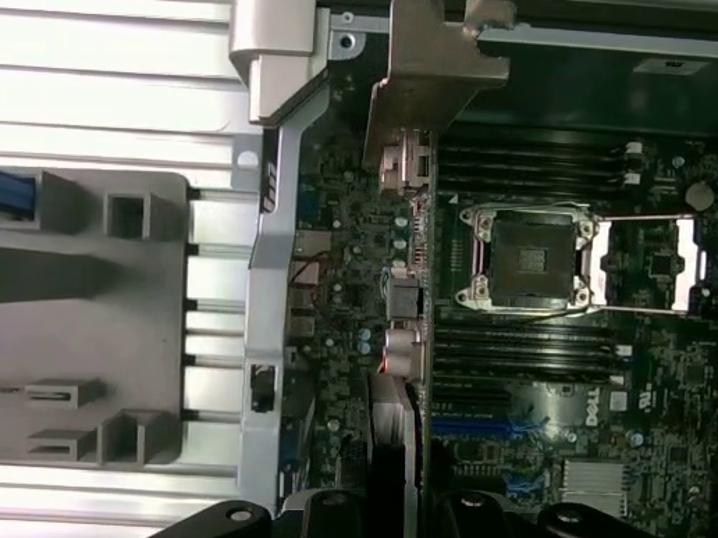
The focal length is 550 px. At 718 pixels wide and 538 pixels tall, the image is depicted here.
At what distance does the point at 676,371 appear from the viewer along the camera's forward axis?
0.375 meters

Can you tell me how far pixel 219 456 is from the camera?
0.391 m

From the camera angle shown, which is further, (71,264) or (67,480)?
(67,480)

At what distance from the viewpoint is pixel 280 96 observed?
23.0cm

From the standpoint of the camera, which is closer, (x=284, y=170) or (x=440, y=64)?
(x=440, y=64)

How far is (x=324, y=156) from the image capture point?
37.8 cm

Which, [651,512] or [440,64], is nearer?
[440,64]

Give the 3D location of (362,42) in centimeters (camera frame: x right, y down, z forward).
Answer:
(0.2, -9.4, 23.1)

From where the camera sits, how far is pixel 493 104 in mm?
340

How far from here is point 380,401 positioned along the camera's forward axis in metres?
0.140

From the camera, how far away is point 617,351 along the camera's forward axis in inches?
14.20

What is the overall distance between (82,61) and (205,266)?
0.559 ft

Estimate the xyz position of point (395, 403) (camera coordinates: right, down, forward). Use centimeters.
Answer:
(0.9, 3.4, 13.8)

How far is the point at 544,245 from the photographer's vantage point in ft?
1.227

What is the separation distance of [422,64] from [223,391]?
0.329 metres

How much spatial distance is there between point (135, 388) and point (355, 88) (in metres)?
0.255

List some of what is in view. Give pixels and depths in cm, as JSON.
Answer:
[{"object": "gpu", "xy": [394, 433], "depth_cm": 13.3}]

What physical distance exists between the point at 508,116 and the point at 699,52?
13.8cm
